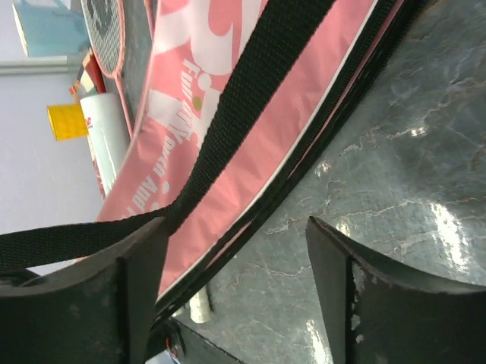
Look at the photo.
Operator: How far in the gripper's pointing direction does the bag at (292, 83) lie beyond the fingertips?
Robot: Looks like 3.6 in.
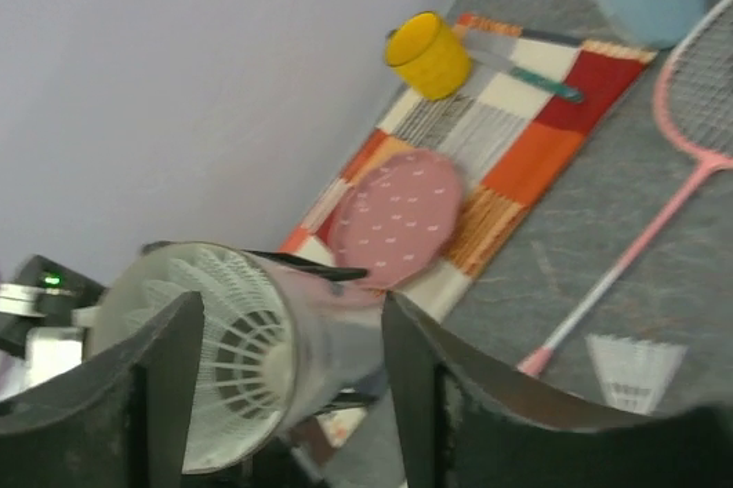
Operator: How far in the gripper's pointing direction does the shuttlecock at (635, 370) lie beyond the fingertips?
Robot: Looks like 3.5 in.
